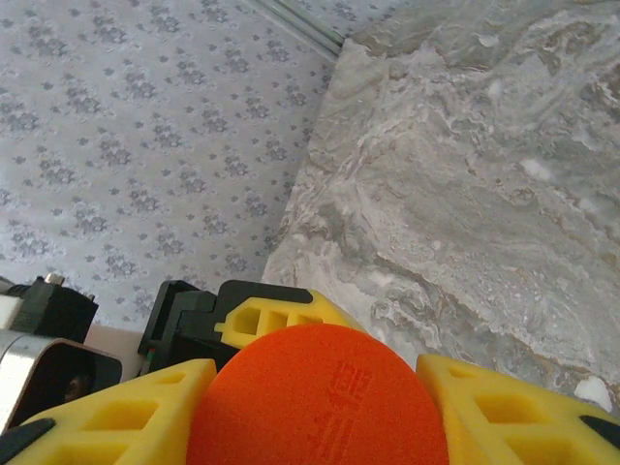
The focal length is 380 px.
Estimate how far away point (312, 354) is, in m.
0.078
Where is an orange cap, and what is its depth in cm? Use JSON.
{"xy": [313, 394], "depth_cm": 7.4}
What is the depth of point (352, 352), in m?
0.078
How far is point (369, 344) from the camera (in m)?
0.079
